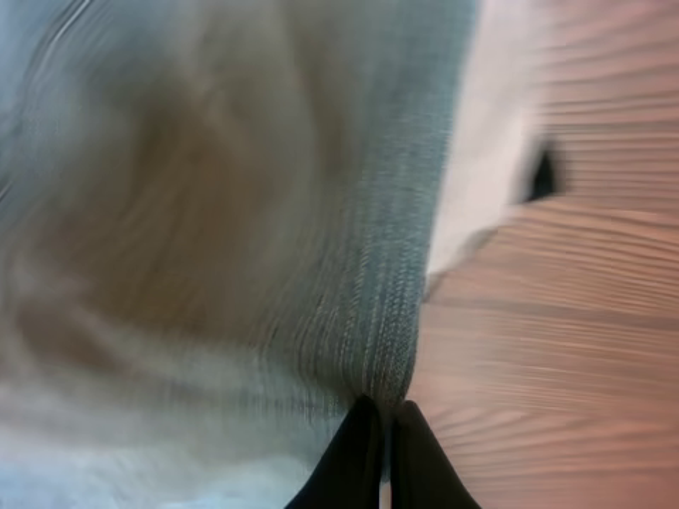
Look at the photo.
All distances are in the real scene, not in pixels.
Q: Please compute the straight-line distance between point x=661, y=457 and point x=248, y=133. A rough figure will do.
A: 40 centimetres
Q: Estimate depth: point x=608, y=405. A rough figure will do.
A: 33 centimetres
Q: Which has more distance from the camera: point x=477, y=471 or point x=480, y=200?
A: point x=477, y=471
